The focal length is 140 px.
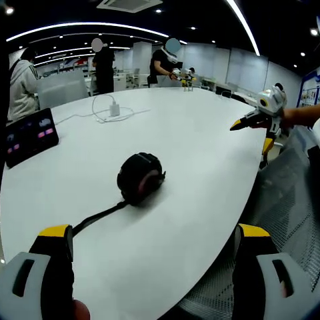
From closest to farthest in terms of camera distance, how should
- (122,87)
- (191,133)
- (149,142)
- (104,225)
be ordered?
1. (104,225)
2. (149,142)
3. (191,133)
4. (122,87)

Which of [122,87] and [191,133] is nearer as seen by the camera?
[191,133]

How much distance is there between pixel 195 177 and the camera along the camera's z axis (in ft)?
1.090

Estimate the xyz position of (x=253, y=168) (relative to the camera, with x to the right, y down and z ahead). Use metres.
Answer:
(0.297, 0.026, 0.379)

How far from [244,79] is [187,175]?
563.8 centimetres

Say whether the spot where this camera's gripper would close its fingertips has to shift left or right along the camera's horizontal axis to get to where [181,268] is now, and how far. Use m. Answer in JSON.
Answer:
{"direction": "right", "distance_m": 0.032}

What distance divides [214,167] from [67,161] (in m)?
0.412

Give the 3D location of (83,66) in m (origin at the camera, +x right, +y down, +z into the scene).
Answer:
(-3.551, -4.383, 4.821)

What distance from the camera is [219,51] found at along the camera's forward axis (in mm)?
4043

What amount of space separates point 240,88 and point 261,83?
924 millimetres

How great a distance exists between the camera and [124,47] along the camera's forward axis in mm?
4965

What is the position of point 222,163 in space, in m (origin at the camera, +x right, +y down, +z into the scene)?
(0.183, 0.010, 0.385)

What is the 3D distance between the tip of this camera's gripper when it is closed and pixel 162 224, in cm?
12.5

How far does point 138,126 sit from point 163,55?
136.7cm

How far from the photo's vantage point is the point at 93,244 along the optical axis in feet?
0.593

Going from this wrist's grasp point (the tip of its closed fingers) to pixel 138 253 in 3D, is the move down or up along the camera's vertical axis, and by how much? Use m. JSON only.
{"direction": "down", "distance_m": 0.085}

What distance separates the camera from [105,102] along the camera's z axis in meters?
0.816

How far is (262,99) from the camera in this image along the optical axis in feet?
0.946

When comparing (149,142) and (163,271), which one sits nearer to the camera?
(163,271)

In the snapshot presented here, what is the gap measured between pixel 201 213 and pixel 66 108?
943 millimetres

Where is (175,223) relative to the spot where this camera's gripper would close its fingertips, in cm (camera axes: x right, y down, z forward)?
(2.7, 5.2, 11.8)

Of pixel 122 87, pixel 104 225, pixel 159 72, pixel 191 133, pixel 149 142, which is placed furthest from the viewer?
pixel 122 87

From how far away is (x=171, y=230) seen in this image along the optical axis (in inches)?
8.71

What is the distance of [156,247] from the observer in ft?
0.638

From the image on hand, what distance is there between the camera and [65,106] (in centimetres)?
77.9

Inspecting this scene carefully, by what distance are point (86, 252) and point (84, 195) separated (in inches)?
4.91

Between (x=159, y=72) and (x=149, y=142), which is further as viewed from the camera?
(x=159, y=72)
